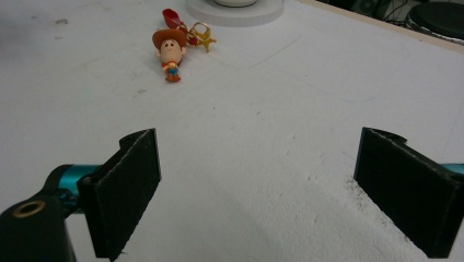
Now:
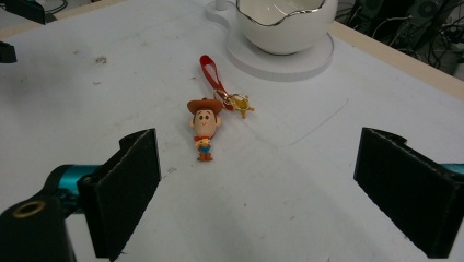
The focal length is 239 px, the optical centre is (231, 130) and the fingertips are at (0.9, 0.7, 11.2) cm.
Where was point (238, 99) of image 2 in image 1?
[200, 33]
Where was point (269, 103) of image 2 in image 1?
[230, 41]
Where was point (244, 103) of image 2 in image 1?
[206, 35]
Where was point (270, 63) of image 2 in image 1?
[228, 12]
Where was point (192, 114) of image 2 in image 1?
[157, 49]
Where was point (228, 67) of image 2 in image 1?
[188, 19]
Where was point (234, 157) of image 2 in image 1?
[201, 78]
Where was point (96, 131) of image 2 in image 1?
[62, 71]
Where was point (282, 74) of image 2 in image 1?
[240, 19]
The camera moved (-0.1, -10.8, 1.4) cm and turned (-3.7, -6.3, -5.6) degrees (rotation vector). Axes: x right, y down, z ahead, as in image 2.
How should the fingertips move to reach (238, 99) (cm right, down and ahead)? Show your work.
Match in image 1: (200, 33)
Lens distortion: small
With the camera's turn undone = (200, 33) rotated by (3.7, 6.3, 5.6) degrees = (236, 14)
Parallax in y = 14 - 99 = -85 px
Pixels from centre = 14 - 130 = -116 px
Depth = (focal length * move down - pixels from centre * move ahead) / parallax = (239 * (-10.8) - (-116) * 1.4) / (-85) = (-2581.2 - (-162.4)) / (-85) = -2418.8 / (-85) = 28.5 cm
Right of the camera = (x - centre x) * depth / focal length = (238 - 231) * 28.5 / 239 = 0.8 cm
Down from the camera = (y - centre y) * depth / focal length = (99 - 130) * 28.5 / 239 = -3.7 cm
Offset = (right, down, depth) - fingertips = (0.8, -3.7, 28.5) - (0.9, 0.7, 11.2) = (-0.1, -4.4, 17.3) cm
Would closing now pinch that exact spot? no
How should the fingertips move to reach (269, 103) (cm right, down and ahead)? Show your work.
Match in image 1: (230, 41)
Lens distortion: small
With the camera's turn undone = (230, 41) rotated by (3.7, 6.3, 5.6) degrees = (266, 24)
Parallax in y = 24 - 103 = -79 px
Pixels from centre = 24 - 130 = -106 px
Depth = (focal length * move down - pixels from centre * move ahead) / parallax = (239 * (-10.8) - (-106) * 1.4) / (-79) = (-2581.2 - (-148.4)) / (-79) = -2432.8 / (-79) = 30.8 cm
Right of the camera = (x - centre x) * depth / focal length = (269 - 231) * 30.8 / 239 = 4.9 cm
Down from the camera = (y - centre y) * depth / focal length = (103 - 130) * 30.8 / 239 = -3.5 cm
Offset = (right, down, depth) - fingertips = (4.9, -3.5, 30.8) - (0.9, 0.7, 11.2) = (4.0, -4.2, 19.6) cm
Would closing now pinch that exact spot? no
